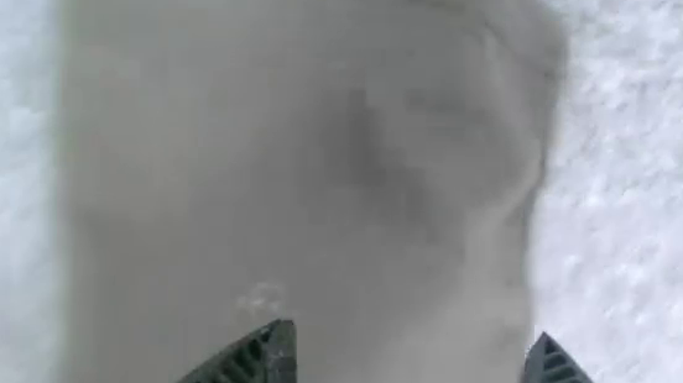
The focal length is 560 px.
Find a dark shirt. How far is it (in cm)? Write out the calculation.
Pixel: (303, 172)
Opposite edges: (58, 202), (534, 204)
Span in the image = sqrt((534 - 58)^2 + (204 - 202)^2) = 476 px
Physical span: about 16.3 cm
Depth = focal length * physical span / span in the image = 560 * 16.3 / 476 = 19.2 cm
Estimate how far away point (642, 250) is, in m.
0.218
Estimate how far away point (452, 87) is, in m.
0.193
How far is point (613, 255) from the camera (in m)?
0.216
